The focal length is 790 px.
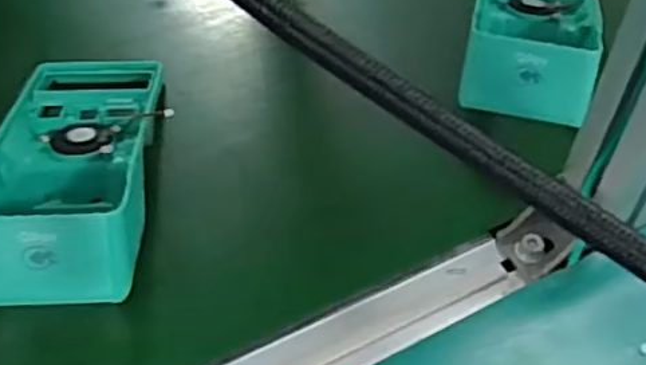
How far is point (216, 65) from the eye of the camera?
693mm

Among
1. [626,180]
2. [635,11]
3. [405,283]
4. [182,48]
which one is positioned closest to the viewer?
[635,11]

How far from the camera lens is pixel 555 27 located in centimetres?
52.7

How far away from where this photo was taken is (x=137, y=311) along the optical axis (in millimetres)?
416

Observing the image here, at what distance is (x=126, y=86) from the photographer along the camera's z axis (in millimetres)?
498

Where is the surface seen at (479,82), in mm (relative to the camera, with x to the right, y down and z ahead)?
(96, -61, 481)

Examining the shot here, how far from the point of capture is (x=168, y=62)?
673 mm

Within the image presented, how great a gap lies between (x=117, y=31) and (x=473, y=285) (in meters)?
0.384

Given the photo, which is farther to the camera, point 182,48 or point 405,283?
point 182,48

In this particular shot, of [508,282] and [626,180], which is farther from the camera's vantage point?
[508,282]

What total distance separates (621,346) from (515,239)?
81 mm

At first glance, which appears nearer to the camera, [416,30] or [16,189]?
[16,189]

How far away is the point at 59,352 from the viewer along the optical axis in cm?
40.6

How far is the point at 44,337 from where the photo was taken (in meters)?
0.406

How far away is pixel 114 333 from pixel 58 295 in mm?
37

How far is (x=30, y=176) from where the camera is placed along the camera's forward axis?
0.442m

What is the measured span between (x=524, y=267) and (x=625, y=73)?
0.124 metres

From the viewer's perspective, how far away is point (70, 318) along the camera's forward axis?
411mm

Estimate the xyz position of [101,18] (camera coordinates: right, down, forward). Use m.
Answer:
(-0.181, -0.134, 0.655)

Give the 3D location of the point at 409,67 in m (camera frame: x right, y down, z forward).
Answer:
(0.078, -0.103, 0.709)

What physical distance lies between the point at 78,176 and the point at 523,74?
268mm

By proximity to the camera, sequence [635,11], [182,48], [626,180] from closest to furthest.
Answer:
[635,11] < [626,180] < [182,48]

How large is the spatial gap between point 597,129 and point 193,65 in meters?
0.387
